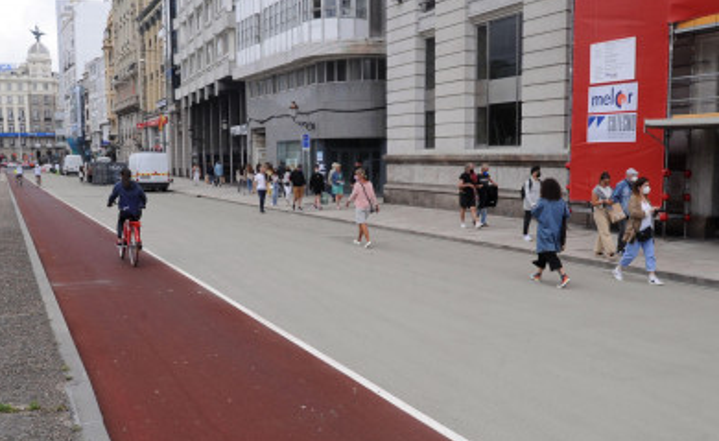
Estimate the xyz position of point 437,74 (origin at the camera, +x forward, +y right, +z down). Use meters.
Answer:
(30.46, 2.80, -5.15)

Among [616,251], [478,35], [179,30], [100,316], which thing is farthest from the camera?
[179,30]

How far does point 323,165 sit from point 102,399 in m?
37.4

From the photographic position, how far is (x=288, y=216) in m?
29.9

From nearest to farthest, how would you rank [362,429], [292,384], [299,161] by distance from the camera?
[362,429] → [292,384] → [299,161]

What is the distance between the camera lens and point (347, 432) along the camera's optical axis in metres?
5.95

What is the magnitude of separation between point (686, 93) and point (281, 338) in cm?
1389

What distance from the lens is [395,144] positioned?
33.7 metres

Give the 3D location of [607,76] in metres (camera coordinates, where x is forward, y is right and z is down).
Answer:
(20.61, 5.99, -3.44)

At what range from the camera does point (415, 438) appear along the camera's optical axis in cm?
582

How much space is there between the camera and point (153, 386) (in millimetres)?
7173

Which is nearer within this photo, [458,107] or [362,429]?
[362,429]

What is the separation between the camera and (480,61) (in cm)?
2861

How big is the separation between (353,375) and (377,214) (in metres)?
20.8

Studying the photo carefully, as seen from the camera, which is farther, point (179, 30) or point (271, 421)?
point (179, 30)

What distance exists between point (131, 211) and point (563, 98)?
13135mm

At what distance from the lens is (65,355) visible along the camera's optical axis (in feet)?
26.4

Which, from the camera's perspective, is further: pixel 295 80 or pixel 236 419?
pixel 295 80

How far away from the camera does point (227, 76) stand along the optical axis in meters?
56.8

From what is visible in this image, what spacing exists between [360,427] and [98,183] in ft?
204

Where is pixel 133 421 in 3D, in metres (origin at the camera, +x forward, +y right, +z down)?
(6.22, -1.72, 1.53)

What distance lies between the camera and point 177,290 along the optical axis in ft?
41.1

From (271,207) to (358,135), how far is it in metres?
9.60
